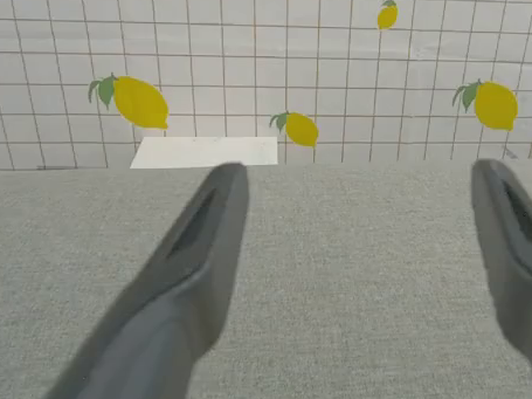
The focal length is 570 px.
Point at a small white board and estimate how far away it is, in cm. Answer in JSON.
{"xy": [166, 150], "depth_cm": 90.8}
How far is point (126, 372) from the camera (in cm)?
6.7
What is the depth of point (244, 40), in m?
0.880
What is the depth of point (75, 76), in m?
0.877
